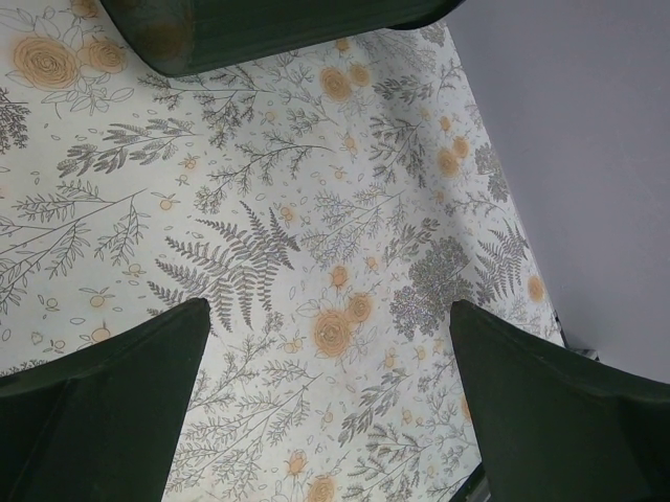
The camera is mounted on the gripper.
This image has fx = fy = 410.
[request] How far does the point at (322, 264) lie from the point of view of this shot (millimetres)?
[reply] 400 millimetres
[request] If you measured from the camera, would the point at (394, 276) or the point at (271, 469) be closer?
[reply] The point at (271, 469)
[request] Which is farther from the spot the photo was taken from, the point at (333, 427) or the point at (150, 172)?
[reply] The point at (333, 427)
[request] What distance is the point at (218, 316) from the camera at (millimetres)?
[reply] 334 millimetres
